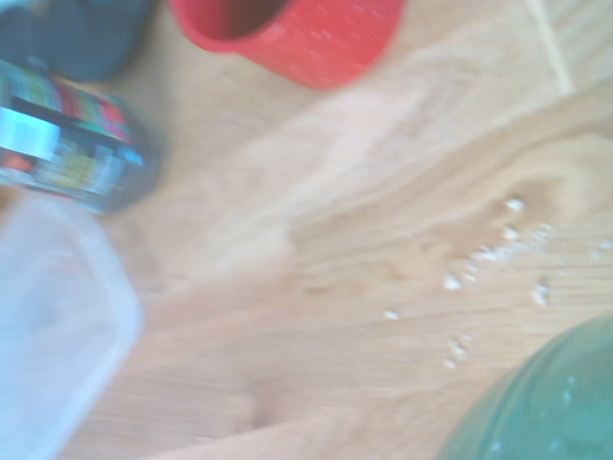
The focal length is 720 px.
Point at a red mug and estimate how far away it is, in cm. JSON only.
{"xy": [314, 27], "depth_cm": 31.8}
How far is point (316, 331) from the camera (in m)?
0.364
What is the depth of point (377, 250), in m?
0.347
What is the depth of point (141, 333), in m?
0.443
